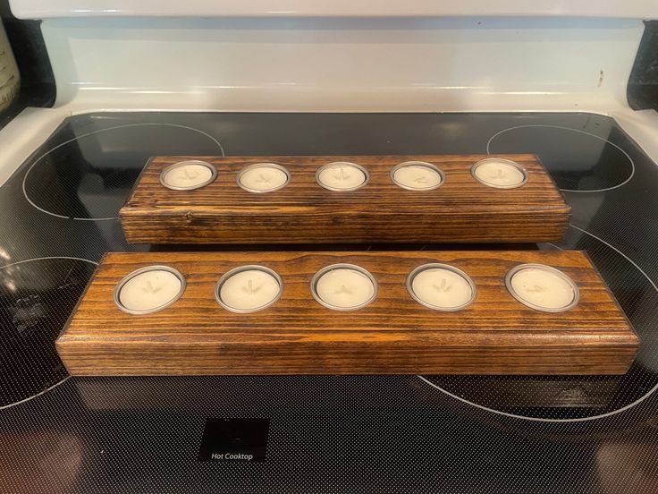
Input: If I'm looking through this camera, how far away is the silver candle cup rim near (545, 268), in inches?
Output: 15.8 inches
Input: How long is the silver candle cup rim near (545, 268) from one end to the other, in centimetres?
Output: 4.1 centimetres
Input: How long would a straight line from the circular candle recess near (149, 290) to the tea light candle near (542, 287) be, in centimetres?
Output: 20.8 centimetres
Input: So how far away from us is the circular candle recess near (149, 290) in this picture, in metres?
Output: 0.393 metres
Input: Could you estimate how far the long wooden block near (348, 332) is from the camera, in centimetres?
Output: 36.7 centimetres
